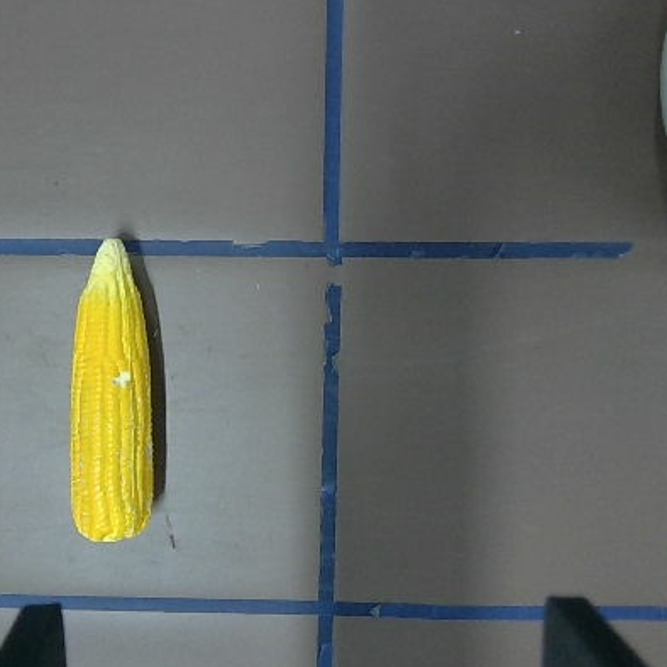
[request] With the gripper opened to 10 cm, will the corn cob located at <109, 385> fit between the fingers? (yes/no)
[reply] Yes.
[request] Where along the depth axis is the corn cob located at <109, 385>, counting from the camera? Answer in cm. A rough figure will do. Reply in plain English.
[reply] Measured from the camera, the corn cob located at <109, 385> is 47 cm away.
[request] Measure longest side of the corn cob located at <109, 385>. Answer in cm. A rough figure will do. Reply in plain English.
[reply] Tip to tip, the corn cob located at <109, 385> measures about 19 cm.
